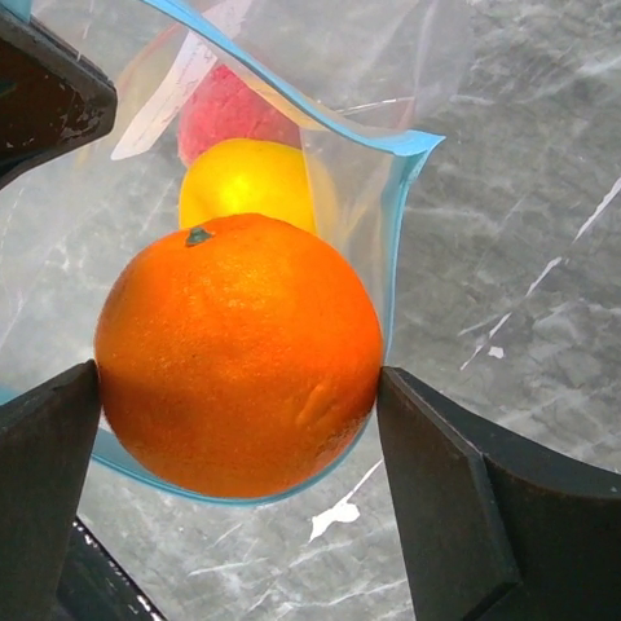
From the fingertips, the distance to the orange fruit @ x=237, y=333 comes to 3cm.
